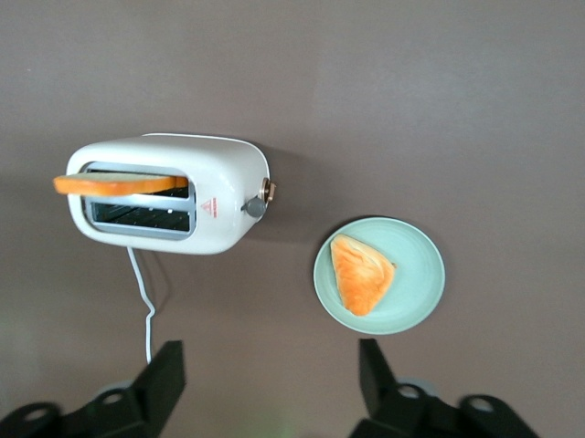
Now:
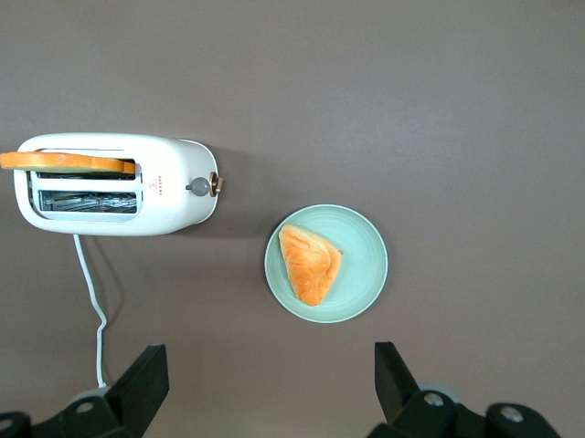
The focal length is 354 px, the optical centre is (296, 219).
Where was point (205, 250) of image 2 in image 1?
[252, 252]
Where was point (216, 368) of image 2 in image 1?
[259, 361]
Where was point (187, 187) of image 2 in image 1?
[242, 208]
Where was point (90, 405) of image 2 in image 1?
on the gripper
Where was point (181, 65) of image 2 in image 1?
[233, 54]
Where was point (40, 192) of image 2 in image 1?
[93, 204]
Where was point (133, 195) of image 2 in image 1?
[186, 213]
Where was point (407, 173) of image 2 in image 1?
[477, 187]
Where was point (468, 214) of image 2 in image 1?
[541, 236]
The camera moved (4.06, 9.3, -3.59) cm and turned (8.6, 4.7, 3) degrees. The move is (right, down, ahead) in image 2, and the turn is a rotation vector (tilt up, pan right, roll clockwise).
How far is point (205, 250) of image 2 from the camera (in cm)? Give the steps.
In image 1: (252, 252)
Lens distortion: small
With the camera's turn undone = (252, 252) rotated by (-8.6, -4.7, -3) degrees = (224, 311)
Parallax in y = 311 - 250 = 61 px
Pixels from centre = 311 - 219 = 92 px
Depth = (focal length * move down - pixels from centre * move ahead) / parallax = (354 * 9.3 - 92 * (-3.59)) / 61 = (3292.2 - (-330.28)) / 61 = 3622.48 / 61 = 59.4 cm
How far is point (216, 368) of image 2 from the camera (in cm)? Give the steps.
In image 1: (259, 361)
Lens distortion: small
With the camera's turn undone = (259, 361) rotated by (-8.6, -4.7, -3) degrees = (235, 432)
Parallax in y = 432 - 368 = 64 px
Pixels from centre = 432 - 219 = 213 px
Depth = (focal length * move down - pixels from centre * move ahead) / parallax = (354 * 9.3 - 213 * (-3.59)) / 64 = (3292.2 - (-764.67)) / 64 = 4056.87 / 64 = 63.4 cm
